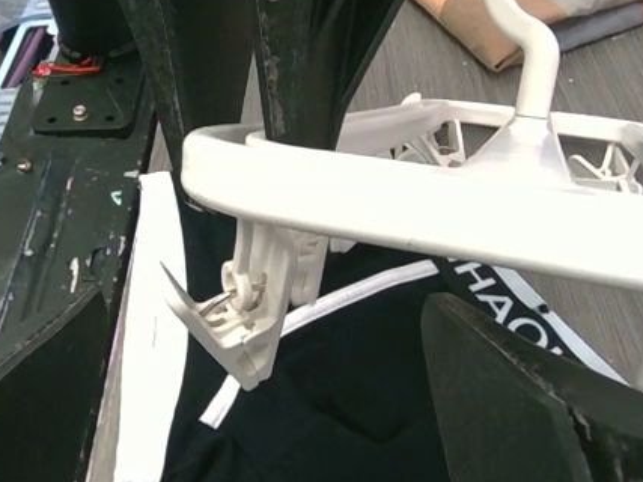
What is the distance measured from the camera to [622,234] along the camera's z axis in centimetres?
9.3

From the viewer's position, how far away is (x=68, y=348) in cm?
12.2

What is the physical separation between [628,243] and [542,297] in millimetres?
273

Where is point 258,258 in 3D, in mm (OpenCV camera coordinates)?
(-14, 4, 144)

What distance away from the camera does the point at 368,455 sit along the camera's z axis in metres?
0.295

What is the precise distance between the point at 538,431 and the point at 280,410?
0.228m

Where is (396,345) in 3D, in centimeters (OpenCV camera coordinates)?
(3.7, 5.2, 33.1)

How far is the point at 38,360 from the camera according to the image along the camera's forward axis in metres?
0.106

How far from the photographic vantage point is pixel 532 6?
45.1 centimetres

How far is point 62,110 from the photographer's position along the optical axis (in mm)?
433

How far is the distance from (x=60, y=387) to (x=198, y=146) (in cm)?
5.2

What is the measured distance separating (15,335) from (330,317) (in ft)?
0.777

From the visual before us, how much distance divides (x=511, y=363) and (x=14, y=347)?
0.258 feet

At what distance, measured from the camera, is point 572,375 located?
3.84 inches

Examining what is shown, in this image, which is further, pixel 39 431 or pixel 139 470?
pixel 139 470

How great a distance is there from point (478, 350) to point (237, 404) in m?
0.213

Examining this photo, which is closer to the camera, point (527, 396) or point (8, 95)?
point (527, 396)

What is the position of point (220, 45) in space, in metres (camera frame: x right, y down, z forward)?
(-0.024, -0.046, 0.152)

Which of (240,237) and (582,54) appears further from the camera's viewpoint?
(582,54)

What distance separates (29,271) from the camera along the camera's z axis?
1.179ft

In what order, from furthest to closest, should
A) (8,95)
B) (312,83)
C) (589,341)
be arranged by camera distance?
(8,95) → (589,341) → (312,83)

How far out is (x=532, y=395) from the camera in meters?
0.091

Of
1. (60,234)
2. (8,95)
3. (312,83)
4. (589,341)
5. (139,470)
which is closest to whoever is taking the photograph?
(312,83)
